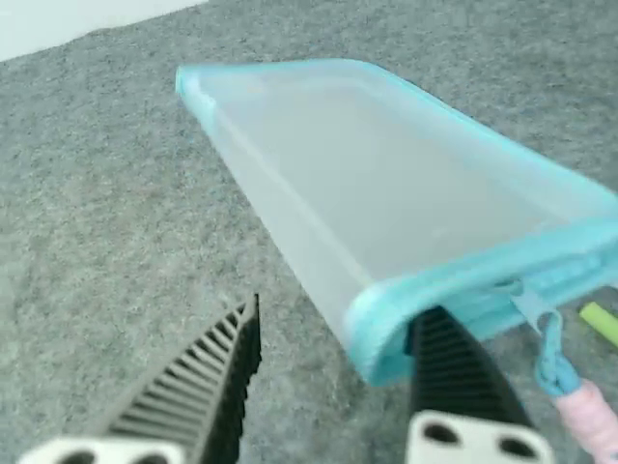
Depth of the point at (292, 97) from the viewer? Use centimetres.
Roughly 23.6 cm.
Guess how far the point at (139, 355) is from the lens. Use centimetres.
Roughly 20.3 cm.
How far do you reckon the point at (166, 320) is from the point at (292, 97)? Use centimetres.
Roughly 13.3 cm.
What's the distance from my viewpoint to the point at (42, 17)? Use centimetres.
Roughly 31.6 cm.
depth from camera for the point at (172, 43)
Use centimetres.
Roughly 30.5 cm.
Please report the distance between the lens and the point at (525, 391). Use centimetres.
Roughly 16.9 cm.
